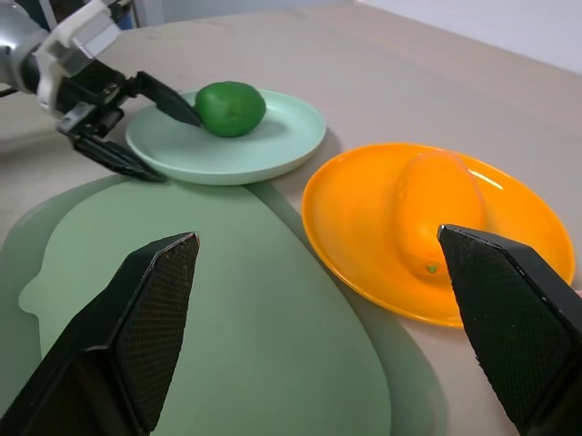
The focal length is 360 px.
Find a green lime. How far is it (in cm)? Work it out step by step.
Location: (231, 108)
Edges: (195, 109), (265, 109)
Size in pixels = 265 - 195 = 70 px
Actual size ~ 6.9 cm
Distance = focal length * actual size / size in pixels = 360 * 6.9 / 70 = 35.5 cm
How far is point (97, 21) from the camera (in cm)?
25.5
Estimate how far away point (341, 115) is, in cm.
41.9
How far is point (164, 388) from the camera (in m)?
0.074
